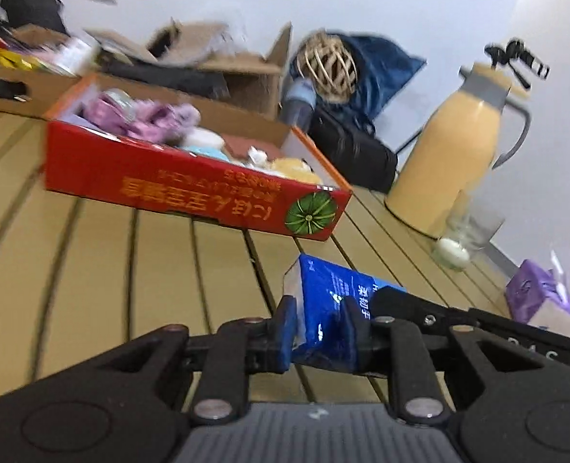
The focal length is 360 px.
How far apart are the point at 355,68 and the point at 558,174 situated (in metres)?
1.336

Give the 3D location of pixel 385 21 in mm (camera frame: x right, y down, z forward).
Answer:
(321, -700, 1019)

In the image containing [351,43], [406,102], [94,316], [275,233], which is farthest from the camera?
[406,102]

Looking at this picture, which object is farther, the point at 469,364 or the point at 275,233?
the point at 275,233

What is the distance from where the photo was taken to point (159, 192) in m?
0.324

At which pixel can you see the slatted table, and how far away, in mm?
(80, 240), 260 mm

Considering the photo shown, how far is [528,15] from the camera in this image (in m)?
1.119

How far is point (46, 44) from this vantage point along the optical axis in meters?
0.543

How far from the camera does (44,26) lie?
0.577 meters

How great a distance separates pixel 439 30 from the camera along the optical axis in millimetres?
1081

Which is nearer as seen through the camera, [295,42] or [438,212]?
[438,212]

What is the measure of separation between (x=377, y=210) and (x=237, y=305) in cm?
37.6

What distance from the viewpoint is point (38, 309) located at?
190 mm

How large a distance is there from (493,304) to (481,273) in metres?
0.090

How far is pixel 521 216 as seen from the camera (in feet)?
5.394

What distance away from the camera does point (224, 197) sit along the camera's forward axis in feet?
1.133

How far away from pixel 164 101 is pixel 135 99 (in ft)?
0.143

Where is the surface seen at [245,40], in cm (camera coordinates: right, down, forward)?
(-11.9, -52.4, 89.6)
